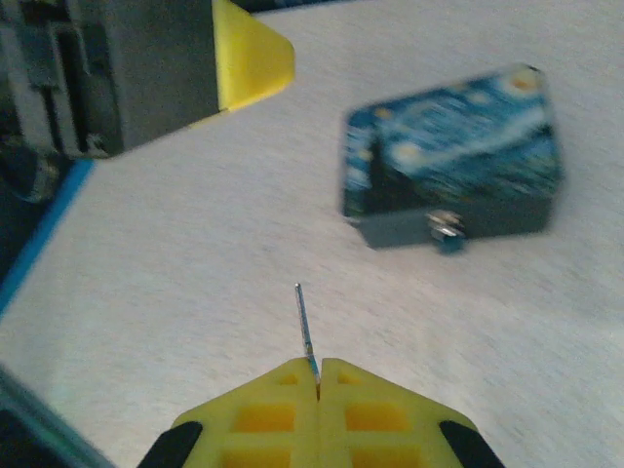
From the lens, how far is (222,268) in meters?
0.470

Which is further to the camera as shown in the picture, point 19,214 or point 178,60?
point 19,214

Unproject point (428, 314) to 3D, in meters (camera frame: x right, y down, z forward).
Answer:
(0.104, 0.069, 0.345)

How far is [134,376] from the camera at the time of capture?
1.496 ft

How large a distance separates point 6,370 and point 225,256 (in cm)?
39.9

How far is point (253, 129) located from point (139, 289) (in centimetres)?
27.5

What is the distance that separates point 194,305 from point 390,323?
242 mm

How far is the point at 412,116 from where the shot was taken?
35.0 cm

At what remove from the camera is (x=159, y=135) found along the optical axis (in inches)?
4.97

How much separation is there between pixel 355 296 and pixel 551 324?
168mm

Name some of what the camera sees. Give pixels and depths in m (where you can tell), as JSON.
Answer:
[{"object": "key", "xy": [304, 324]}, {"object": "tiny padlock", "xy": [447, 235], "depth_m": 0.334}, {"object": "tin box", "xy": [453, 145], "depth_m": 0.320}]

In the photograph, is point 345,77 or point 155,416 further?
point 345,77

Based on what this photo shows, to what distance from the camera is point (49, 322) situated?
0.569 m

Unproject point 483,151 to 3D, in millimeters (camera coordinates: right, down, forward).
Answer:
(137, -70, 307)

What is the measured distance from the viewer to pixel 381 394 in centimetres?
7.3

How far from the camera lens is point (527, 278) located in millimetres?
323

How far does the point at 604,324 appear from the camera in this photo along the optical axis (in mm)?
287
